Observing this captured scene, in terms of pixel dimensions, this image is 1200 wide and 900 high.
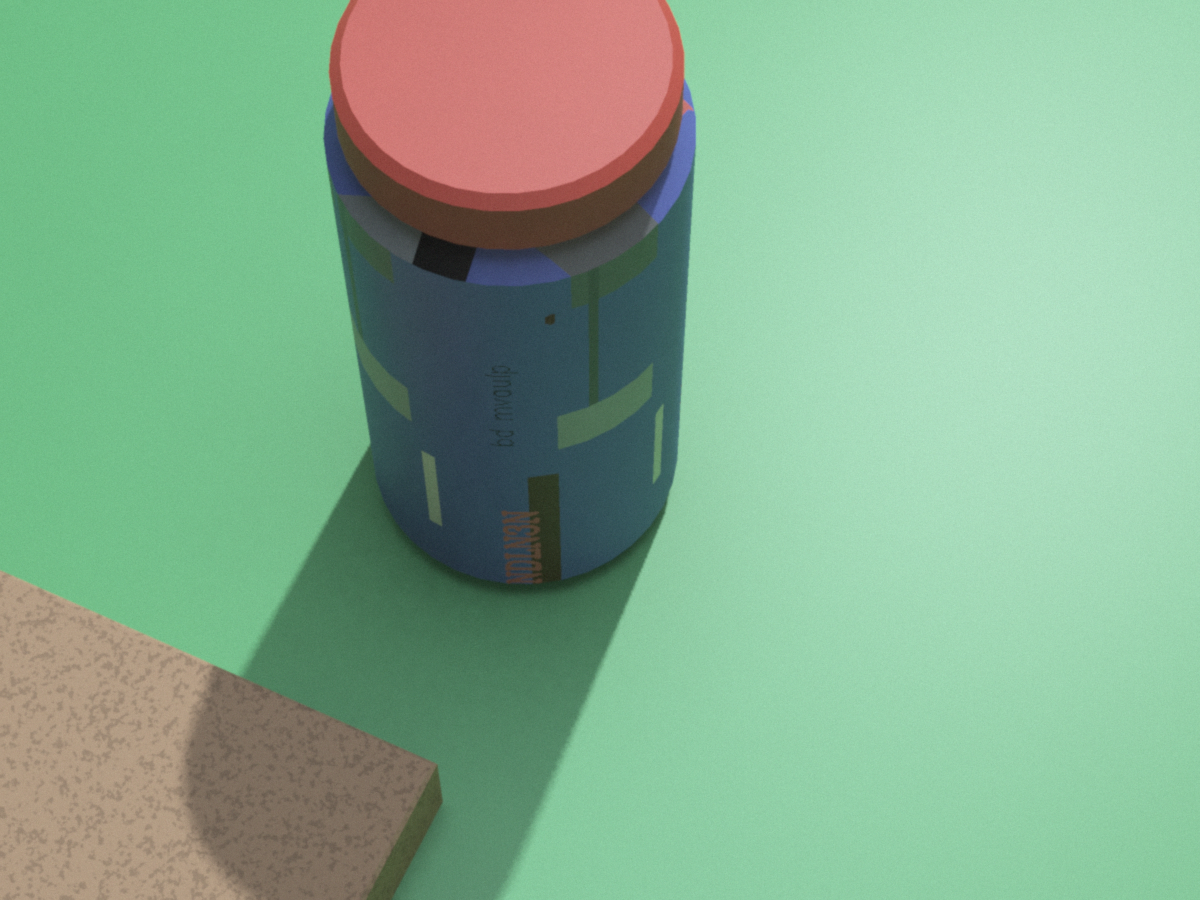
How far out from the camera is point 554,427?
0.467m

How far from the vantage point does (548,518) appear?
497 millimetres

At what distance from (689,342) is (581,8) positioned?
0.141 m

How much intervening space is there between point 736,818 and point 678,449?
81mm

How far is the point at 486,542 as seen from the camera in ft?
1.664

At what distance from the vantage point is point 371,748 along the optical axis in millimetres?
489

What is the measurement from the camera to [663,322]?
0.461 m

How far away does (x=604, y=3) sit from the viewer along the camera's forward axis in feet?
1.396

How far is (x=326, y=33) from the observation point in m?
0.594

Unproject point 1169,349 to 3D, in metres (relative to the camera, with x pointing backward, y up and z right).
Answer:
(-0.555, 0.021, 0.120)

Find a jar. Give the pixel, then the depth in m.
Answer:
(516, 269), 0.423 m

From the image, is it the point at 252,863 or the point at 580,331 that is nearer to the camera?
the point at 580,331

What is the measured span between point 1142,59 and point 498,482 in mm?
200

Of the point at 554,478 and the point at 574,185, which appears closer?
the point at 574,185

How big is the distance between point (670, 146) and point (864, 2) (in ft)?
0.619

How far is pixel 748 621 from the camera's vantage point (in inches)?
20.65

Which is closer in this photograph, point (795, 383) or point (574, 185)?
point (574, 185)

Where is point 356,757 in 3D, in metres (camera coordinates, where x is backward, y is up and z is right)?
(-0.488, -0.057, -0.045)
